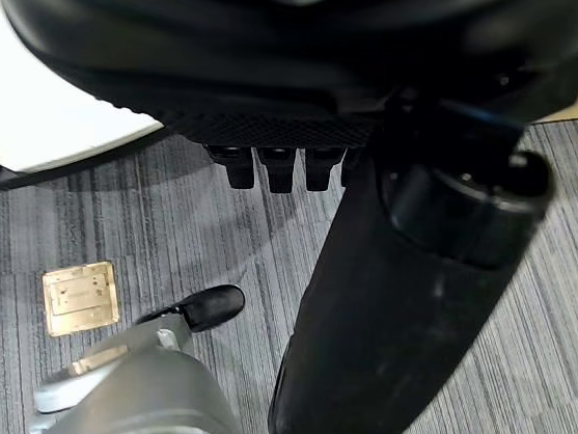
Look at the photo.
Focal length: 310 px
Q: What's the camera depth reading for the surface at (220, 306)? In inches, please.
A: 24.0
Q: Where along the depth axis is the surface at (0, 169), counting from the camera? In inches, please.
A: 11.4
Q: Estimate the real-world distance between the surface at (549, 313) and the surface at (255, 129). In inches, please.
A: 35.5
